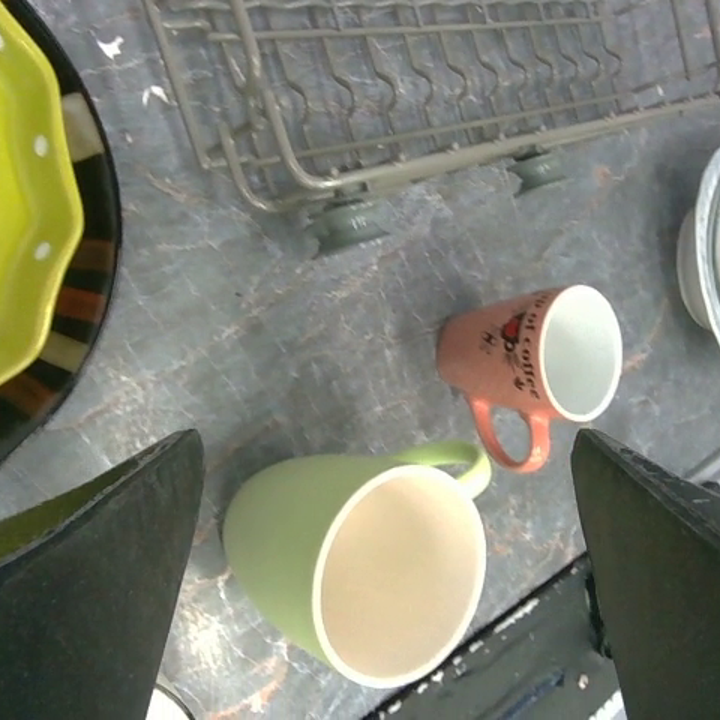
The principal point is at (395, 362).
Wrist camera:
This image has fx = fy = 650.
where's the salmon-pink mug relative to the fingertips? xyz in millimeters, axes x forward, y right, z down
(165, 66, -25)
